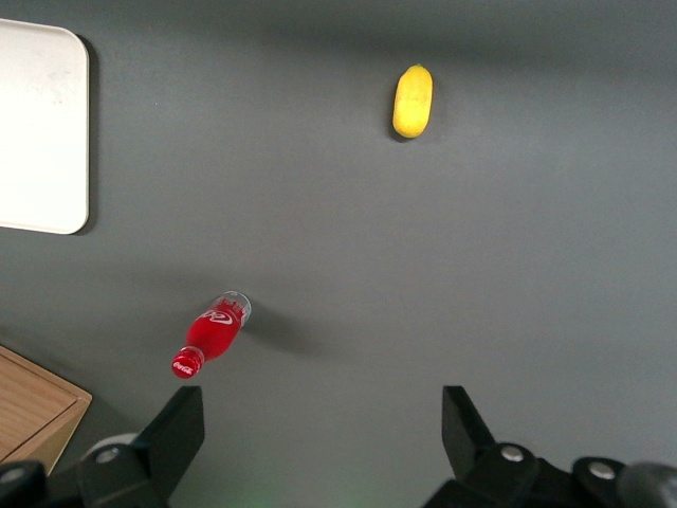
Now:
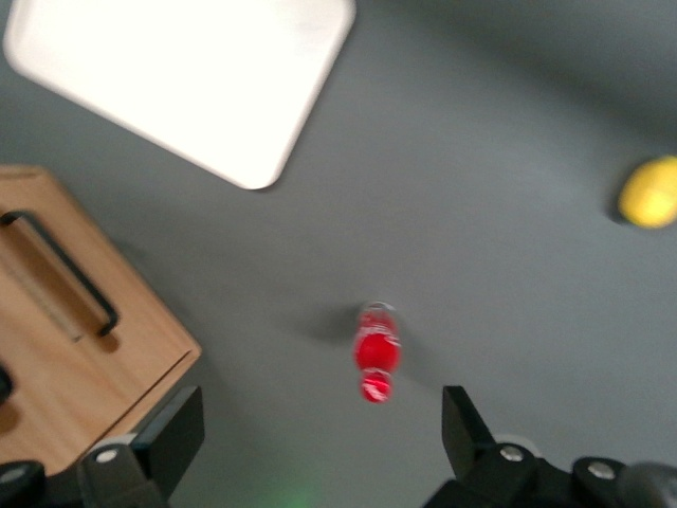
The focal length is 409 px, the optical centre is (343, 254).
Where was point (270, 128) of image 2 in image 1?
[65, 174]
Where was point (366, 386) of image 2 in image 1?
[176, 365]
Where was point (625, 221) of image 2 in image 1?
[405, 138]
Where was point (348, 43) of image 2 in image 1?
[99, 76]
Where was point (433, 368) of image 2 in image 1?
[303, 335]
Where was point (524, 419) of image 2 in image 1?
[406, 351]
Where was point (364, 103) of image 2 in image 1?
[135, 121]
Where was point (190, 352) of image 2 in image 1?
[78, 401]
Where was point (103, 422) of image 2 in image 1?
out of view
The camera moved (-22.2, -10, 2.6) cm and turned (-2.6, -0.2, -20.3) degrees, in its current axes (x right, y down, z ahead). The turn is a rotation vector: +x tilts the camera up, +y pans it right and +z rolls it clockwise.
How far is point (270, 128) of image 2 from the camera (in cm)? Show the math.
In image 1: (65, 174)
Lens distortion: small
Corrected for the turn = (65, 174) rotated by (2.6, 0.2, 20.3) degrees = (112, 62)
Shift in x = 112 - 270 = -158 px
Pixels from centre = 112 - 343 = -231 px
Depth = (focal length * move right - pixels from centre * move ahead) / shift = (409 * (-22.2) - (-231) * 2.6) / (-158) = (-9079.8 - (-600.6)) / (-158) = -8479.2 / (-158) = 53.7 cm
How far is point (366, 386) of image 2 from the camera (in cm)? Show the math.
In image 1: (176, 365)
Lens distortion: small
Corrected for the turn = (176, 365) rotated by (2.6, 0.2, 20.3) degrees = (154, 282)
Shift in x = 154 - 366 = -212 px
Pixels from centre = 154 - 343 = -189 px
Depth = (focal length * move right - pixels from centre * move ahead) / shift = (409 * (-22.2) - (-189) * 2.6) / (-212) = (-9079.8 - (-491.4)) / (-212) = -8588.4 / (-212) = 40.5 cm
